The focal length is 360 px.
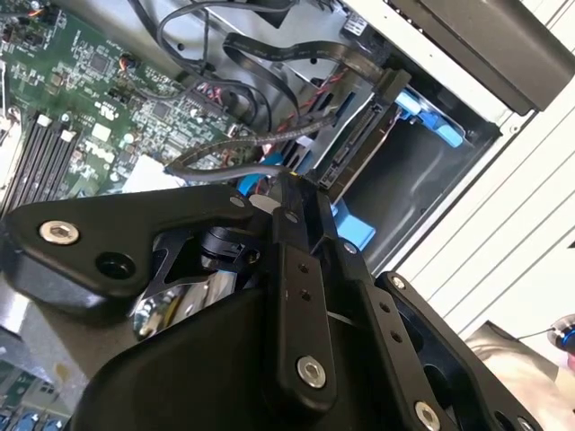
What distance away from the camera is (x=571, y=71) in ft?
0.570

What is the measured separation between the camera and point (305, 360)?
0.067 meters

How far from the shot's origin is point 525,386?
704mm

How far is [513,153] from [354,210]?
194mm

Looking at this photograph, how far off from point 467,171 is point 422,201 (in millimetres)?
34

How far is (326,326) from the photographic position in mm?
78

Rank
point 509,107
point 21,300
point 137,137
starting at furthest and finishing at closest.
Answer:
point 137,137 → point 509,107 → point 21,300

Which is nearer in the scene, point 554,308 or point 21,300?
point 21,300

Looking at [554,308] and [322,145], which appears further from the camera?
[554,308]

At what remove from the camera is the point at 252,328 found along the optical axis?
0.078 m

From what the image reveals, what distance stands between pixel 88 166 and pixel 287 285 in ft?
1.046

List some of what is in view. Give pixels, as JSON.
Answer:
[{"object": "thin black disk wire", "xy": [225, 172]}]

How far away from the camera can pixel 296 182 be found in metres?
0.159

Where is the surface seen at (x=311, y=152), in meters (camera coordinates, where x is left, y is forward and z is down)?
(-0.017, 0.239, -0.041)

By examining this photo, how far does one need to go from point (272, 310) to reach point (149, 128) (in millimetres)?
292

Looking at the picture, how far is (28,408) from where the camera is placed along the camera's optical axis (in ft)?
1.018

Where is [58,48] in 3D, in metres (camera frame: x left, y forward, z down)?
(0.191, 0.295, -0.139)

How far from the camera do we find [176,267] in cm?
10.7
